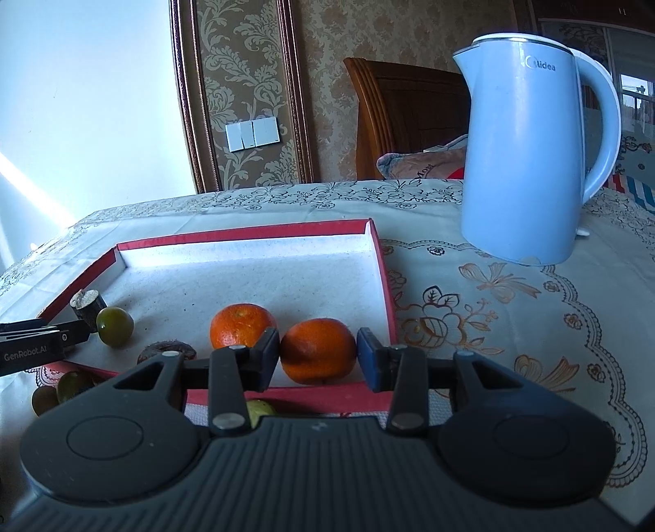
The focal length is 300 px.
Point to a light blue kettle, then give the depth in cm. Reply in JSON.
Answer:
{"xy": [528, 156], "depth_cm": 22.4}

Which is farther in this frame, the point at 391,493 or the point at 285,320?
the point at 285,320

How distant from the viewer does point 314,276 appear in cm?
27.8

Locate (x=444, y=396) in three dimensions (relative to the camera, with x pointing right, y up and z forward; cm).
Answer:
(6.6, -7.2, 13.8)

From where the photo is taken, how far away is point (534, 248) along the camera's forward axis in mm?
250

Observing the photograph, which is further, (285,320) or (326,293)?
(326,293)

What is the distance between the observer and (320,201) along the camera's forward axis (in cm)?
47.7

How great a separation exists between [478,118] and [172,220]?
0.48 metres

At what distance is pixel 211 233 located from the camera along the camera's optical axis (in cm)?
31.8

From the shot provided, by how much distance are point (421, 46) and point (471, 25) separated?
624mm

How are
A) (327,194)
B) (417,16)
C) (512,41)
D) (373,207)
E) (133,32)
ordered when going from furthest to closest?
(417,16), (133,32), (327,194), (373,207), (512,41)

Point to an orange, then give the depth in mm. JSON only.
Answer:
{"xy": [317, 350], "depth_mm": 127}

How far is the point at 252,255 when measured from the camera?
0.32m

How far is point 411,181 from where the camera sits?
52.6 centimetres

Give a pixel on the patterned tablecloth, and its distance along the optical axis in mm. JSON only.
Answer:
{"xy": [491, 311], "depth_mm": 205}

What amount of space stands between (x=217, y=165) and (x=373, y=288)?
80.0 centimetres

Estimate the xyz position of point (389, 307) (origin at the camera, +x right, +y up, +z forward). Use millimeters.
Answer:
(45, -30, 186)

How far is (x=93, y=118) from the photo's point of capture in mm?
676

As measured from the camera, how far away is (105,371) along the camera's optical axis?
150 mm

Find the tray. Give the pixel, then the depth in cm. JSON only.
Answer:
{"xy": [385, 287], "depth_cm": 20.3}

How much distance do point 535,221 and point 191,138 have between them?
0.88m
